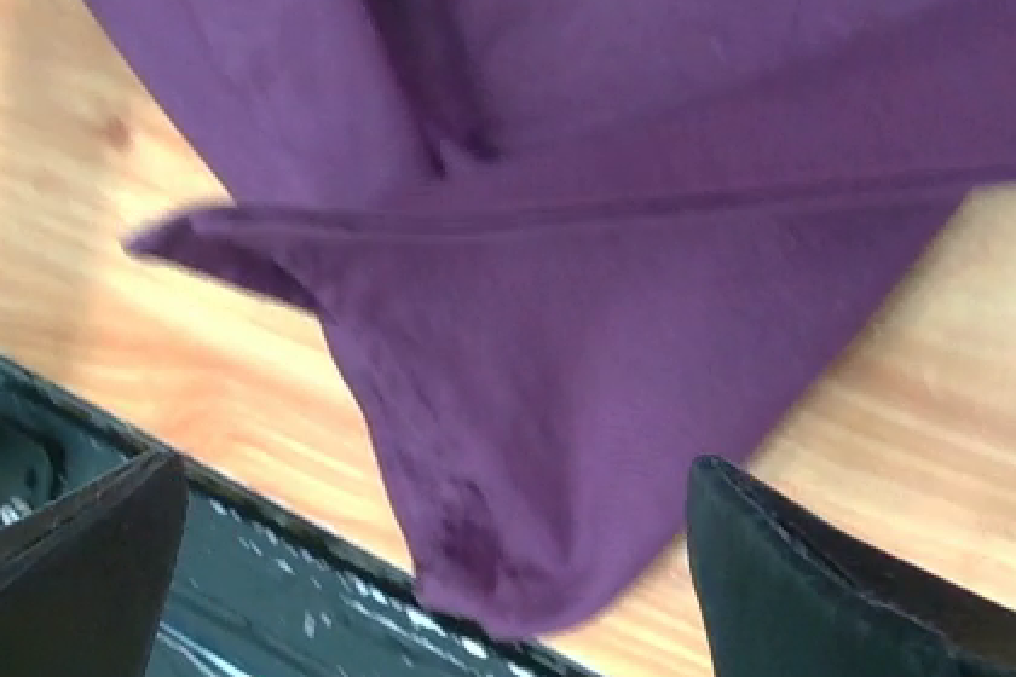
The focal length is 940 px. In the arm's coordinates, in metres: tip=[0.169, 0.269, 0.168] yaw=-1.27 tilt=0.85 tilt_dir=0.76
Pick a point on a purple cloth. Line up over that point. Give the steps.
Purple cloth: pixel (593, 112)
Where the gripper would land: (673, 371)
Gap right in the picture ≈ -0.027 m
Gap up in the picture ≈ 0.078 m
Picture right, in the arm's axes = (cos(yaw), sin(yaw)) = (cos(-1.27), sin(-1.27)) = (0.296, -0.955)
Picture up, in the arm's axes = (-sin(yaw), cos(yaw)) = (0.955, 0.296)
Move = gap right × picture right + gap up × picture up = -0.027 × (0.296, -0.955) + 0.078 × (0.955, 0.296) = (0.066, 0.049) m
Target = tip + move = (0.169, 0.269) + (0.066, 0.049) = (0.235, 0.318) m
Distance to move = √(0.066² + 0.049²) = 0.082 m
Lined up to begin with (within 0.02 m)? 0.082 ≥ 0.02, so no
